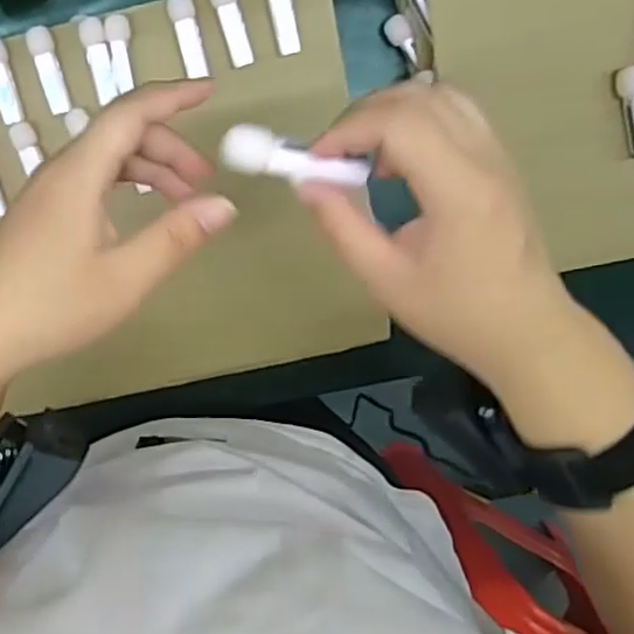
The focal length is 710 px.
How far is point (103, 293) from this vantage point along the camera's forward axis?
0.888ft

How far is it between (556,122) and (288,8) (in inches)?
8.30

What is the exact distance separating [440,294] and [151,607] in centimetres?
16.0

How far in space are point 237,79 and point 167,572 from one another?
36.6 centimetres

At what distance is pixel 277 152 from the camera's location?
11.81 inches

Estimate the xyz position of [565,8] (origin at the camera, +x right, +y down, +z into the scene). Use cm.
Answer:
(16.9, -22.0, 53.2)

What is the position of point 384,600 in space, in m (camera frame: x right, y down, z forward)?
(0.021, 0.102, 0.283)

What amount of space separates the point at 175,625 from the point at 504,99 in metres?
0.433

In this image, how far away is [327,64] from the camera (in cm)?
52.9

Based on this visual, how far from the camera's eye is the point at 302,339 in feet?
1.947

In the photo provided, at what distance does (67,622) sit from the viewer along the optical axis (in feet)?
0.798

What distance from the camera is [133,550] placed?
285 mm

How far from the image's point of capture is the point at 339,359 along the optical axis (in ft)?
1.951

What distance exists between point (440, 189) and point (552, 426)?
11.1 cm

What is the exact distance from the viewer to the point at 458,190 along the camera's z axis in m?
0.281

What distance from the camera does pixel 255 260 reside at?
0.592 m

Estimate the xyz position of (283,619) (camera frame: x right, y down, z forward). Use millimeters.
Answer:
(-15, 105, 266)
